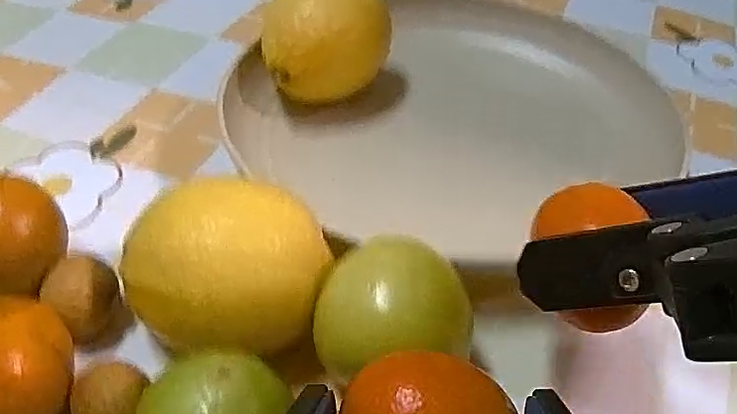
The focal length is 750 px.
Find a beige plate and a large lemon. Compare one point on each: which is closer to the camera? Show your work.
Beige plate: at (495, 105), depth ≈ 33.7 cm
Large lemon: at (224, 262), depth ≈ 19.9 cm
Depths: 19.9 < 33.7
Answer: large lemon
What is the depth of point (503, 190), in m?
0.30
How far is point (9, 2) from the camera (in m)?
0.40
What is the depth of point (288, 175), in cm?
29.1
